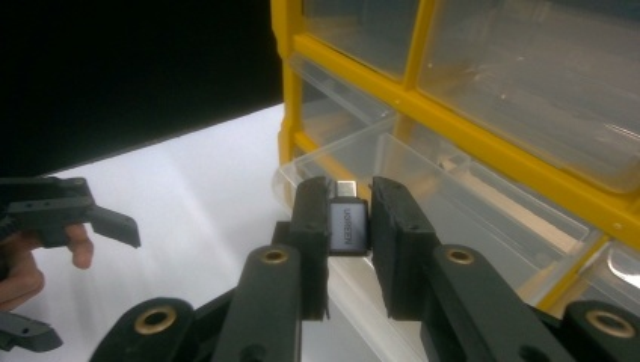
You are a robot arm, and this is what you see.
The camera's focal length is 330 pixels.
> Could you work out the distance between the small grey adapter at (347, 227) and point (269, 210) (millimeters)? Number only.
331
> What's the distance from my viewpoint to the small grey adapter at (347, 227) (millimeters)? Number only.
90
> Calculate the distance from point (206, 281) to point (77, 326). I need it in millimeters. Number only.
115
> I'd like the distance from the camera to point (32, 65). I need it in millimeters. Number only.
386
> Is point (206, 281) further back in the scene than point (456, 266)?
yes
